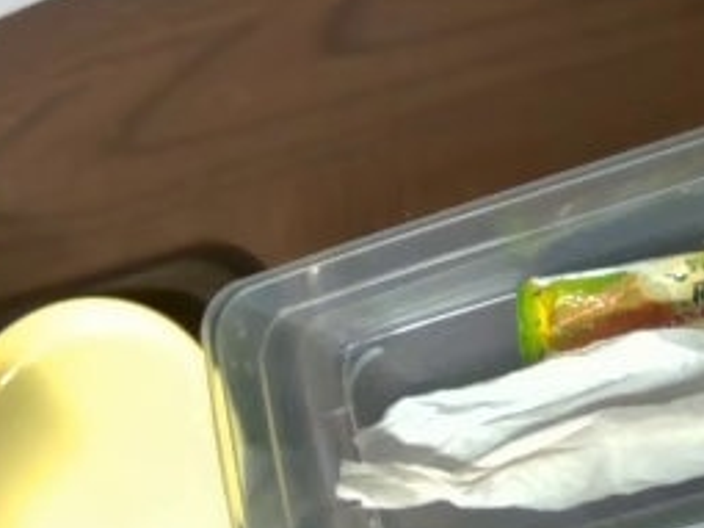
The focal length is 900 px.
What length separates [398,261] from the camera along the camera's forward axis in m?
0.374

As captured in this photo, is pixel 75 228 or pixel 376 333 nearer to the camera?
pixel 376 333

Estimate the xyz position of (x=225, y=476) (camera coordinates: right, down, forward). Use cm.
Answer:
(-4.7, 8.1, 34.2)

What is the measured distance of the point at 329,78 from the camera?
0.474 meters

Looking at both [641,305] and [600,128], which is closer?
[641,305]

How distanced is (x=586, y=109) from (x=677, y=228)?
0.077 m

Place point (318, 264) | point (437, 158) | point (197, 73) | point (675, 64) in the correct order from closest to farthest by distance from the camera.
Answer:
point (318, 264) → point (675, 64) → point (437, 158) → point (197, 73)

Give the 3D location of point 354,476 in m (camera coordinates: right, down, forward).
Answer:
(0.002, 0.092, 0.386)

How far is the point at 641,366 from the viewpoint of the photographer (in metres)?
0.350

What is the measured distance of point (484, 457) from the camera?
0.373m

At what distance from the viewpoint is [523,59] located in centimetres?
43.7

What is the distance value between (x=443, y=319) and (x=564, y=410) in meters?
0.076

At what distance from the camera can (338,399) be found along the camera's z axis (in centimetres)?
42.1

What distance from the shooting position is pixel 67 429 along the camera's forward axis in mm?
481

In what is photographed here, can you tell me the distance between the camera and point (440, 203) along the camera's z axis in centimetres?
43.7

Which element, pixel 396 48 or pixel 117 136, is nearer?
pixel 396 48

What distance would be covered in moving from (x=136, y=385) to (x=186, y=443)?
0.042 m

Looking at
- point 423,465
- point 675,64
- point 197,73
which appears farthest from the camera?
point 197,73

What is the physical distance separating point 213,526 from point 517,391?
0.553ft

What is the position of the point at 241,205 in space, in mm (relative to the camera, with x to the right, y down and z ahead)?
(-56, -29, 476)

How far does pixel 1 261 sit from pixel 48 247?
32 mm

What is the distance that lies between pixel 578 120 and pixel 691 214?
0.252ft

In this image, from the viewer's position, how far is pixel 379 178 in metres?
0.450
